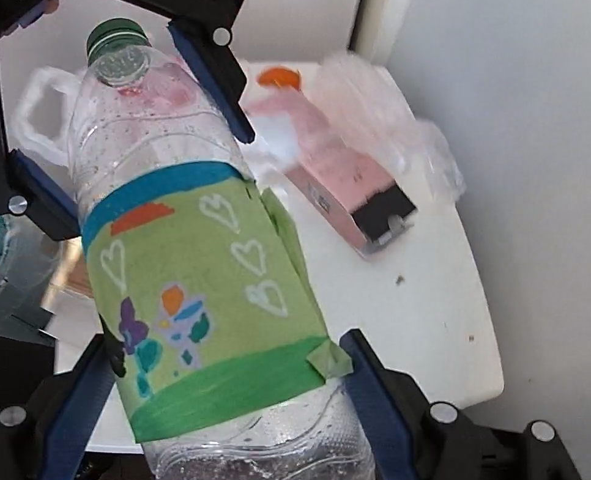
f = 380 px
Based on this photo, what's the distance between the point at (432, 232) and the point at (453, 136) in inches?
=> roughly 7.0 in
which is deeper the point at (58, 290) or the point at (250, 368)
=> the point at (58, 290)
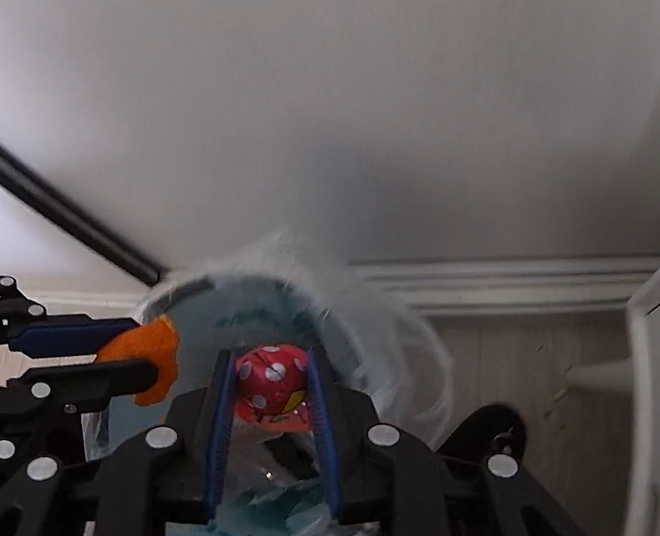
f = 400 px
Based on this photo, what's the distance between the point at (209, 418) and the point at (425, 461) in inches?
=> roughly 1.9 in
